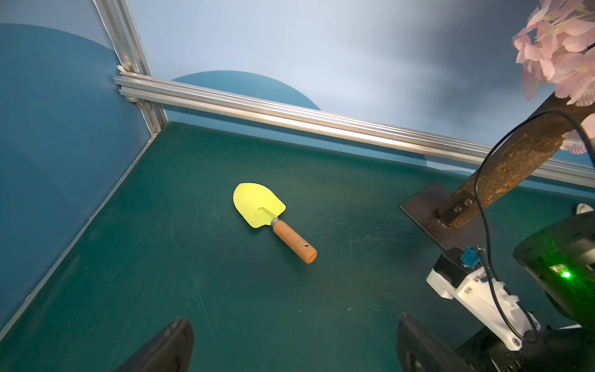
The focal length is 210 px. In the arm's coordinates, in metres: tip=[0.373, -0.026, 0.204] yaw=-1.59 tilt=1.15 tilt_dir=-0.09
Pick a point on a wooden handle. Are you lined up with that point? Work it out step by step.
Wooden handle: at (290, 236)
Where the gripper would land if lowered vertically: (269, 355)
Error right in the image ≈ 0.019 m
Error up in the image ≈ 0.134 m
Image right, in the arm's axes = (cos(yaw), sin(yaw)) = (cos(-1.59), sin(-1.59)) = (-0.019, -1.000)
Image up, in the arm's axes = (-sin(yaw), cos(yaw)) = (1.000, -0.019)
Move = error right × image right + error up × image up = 0.019 × (-0.019, -1.000) + 0.134 × (1.000, -0.019) = (0.134, -0.022) m
Target = tip + move = (0.373, -0.026) + (0.134, -0.022) = (0.507, -0.048) m
Distance to move = √(0.134² + (-0.022)²) = 0.136 m
Lined up (within 0.02 m)? 0.136 ≥ 0.02, so no
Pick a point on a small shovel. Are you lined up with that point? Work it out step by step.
Small shovel: at (259, 205)
Where the gripper would land if lowered vertically: (269, 355)
Error right in the image ≈ -0.032 m
Error up in the image ≈ 0.197 m
Image right, in the arm's axes = (cos(yaw), sin(yaw)) = (cos(-1.59), sin(-1.59)) = (-0.019, -1.000)
Image up, in the arm's axes = (-sin(yaw), cos(yaw)) = (1.000, -0.019)
Move = error right × image right + error up × image up = -0.032 × (-0.019, -1.000) + 0.197 × (1.000, -0.019) = (0.198, 0.028) m
Target = tip + move = (0.373, -0.026) + (0.198, 0.028) = (0.571, 0.002) m
Distance to move = √(0.198² + 0.028²) = 0.200 m
Lined up (within 0.02 m)? 0.200 ≥ 0.02, so no
